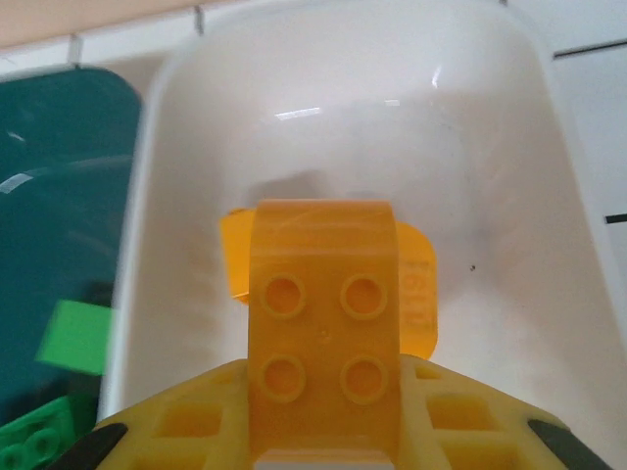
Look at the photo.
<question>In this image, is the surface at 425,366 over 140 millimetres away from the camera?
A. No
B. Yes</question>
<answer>A. No</answer>
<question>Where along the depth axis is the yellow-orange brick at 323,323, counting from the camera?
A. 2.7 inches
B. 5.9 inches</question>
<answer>A. 2.7 inches</answer>
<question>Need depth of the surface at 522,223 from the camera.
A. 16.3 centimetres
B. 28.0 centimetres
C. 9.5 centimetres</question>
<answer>A. 16.3 centimetres</answer>
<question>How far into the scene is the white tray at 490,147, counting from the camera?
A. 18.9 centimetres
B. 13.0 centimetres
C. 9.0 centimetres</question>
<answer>A. 18.9 centimetres</answer>
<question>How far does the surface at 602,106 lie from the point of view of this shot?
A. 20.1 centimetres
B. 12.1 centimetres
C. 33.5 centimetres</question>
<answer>A. 20.1 centimetres</answer>
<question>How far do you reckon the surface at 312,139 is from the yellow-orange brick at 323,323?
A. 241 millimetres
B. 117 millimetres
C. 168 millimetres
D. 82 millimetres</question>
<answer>C. 168 millimetres</answer>
